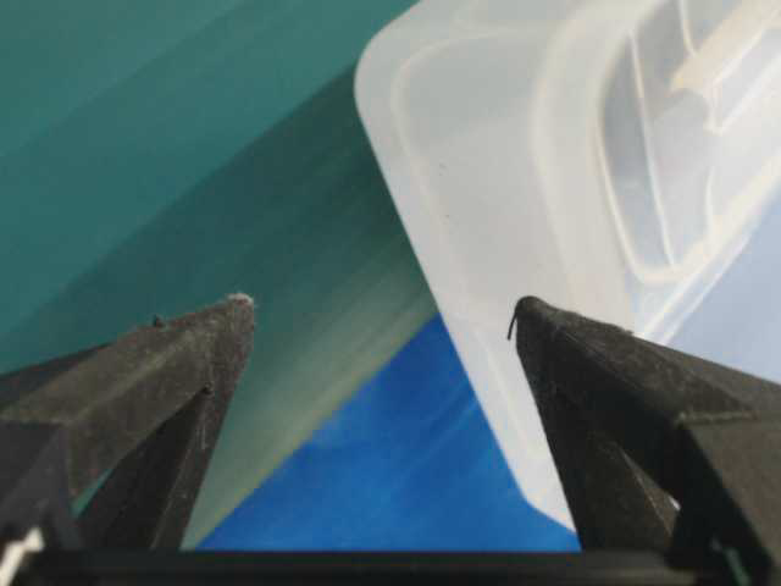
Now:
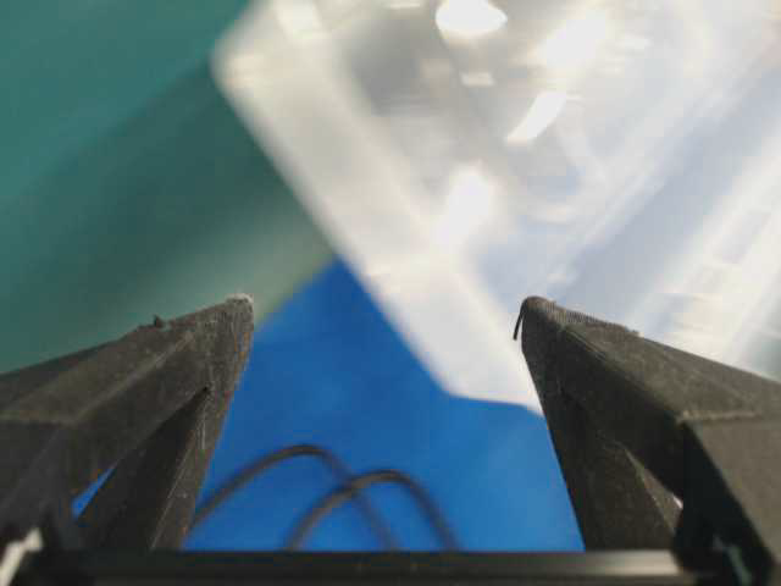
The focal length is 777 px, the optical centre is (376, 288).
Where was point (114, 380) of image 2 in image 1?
on the gripper
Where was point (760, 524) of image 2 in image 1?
on the gripper
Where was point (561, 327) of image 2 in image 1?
on the gripper
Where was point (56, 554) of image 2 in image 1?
on the gripper
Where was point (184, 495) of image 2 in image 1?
on the gripper
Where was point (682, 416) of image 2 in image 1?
on the gripper
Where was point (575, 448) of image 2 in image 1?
on the gripper
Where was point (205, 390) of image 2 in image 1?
on the gripper
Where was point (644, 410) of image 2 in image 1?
on the gripper
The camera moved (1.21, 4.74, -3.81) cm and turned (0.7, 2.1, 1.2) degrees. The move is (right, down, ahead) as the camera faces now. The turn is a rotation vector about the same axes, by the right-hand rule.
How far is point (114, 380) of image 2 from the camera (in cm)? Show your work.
Match in image 1: it moves with the camera, so can't triangulate
Depth ≈ 10.8 cm
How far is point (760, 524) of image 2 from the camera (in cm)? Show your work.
Match in image 1: it moves with the camera, so can't triangulate
Depth ≈ 8.7 cm
